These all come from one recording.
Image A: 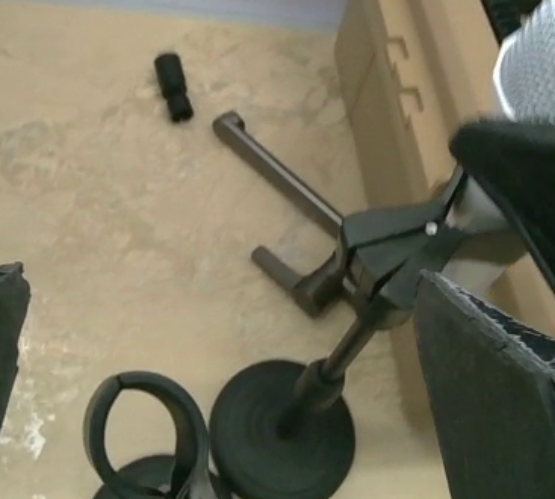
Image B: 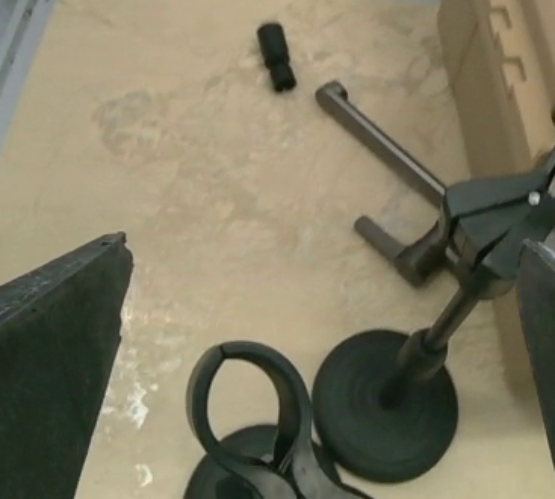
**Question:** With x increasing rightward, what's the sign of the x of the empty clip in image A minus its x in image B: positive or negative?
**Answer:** Negative.

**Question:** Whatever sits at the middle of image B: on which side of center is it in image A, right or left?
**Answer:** Left.

